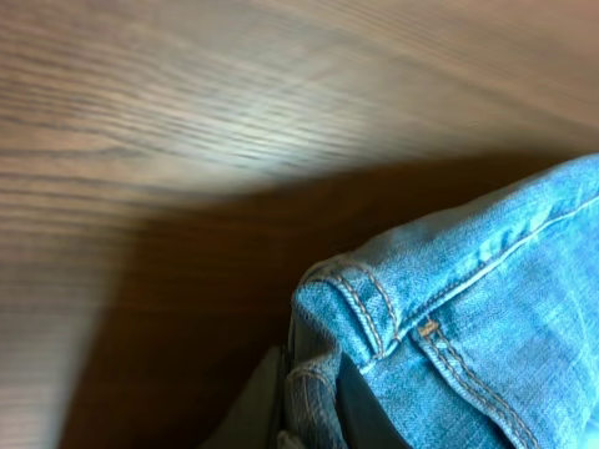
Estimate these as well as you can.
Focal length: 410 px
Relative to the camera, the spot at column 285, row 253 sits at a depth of 0.23 m.
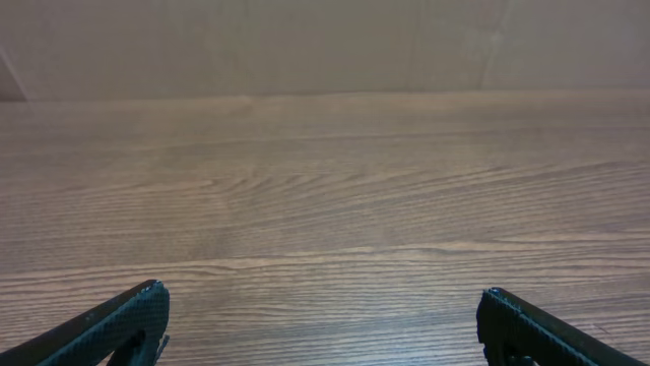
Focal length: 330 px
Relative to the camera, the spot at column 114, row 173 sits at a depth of 0.40 m.
